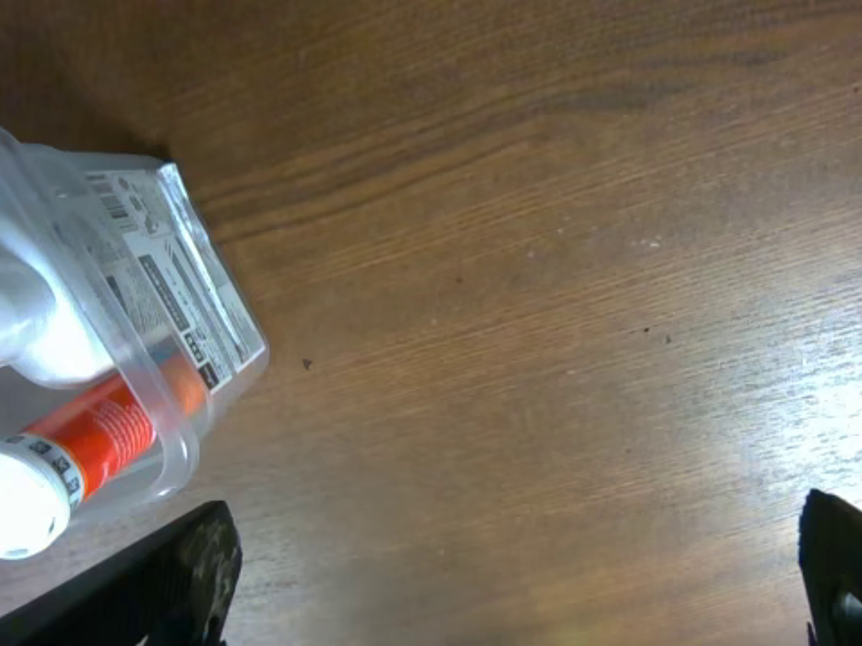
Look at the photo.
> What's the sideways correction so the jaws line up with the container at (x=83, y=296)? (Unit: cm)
13 centimeters to the left.
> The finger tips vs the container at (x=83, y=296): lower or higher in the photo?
Lower.
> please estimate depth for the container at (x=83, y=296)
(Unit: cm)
Around 18 centimeters.
